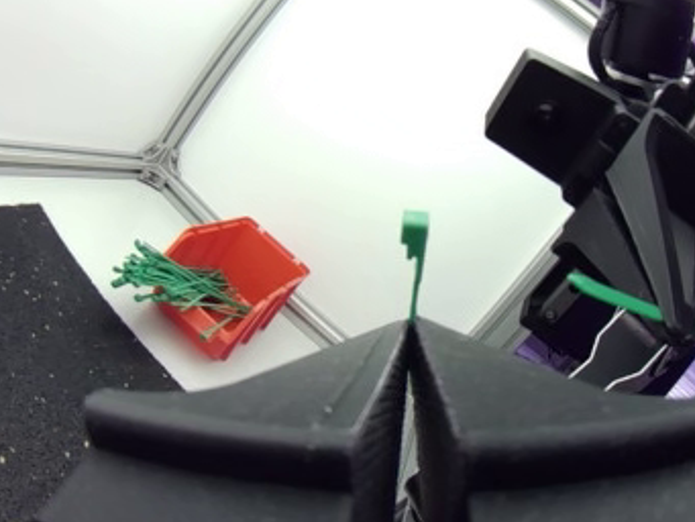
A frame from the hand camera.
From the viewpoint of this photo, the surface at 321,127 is 32.1 inches away.
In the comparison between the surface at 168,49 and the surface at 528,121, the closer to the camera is the surface at 528,121.
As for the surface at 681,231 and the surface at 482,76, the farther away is the surface at 482,76.
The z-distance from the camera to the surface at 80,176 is 27.8 inches.
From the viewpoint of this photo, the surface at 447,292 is 31.5 inches away.
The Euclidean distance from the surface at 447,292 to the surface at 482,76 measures 15.1 inches.
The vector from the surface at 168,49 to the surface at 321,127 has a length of 12.6 inches.
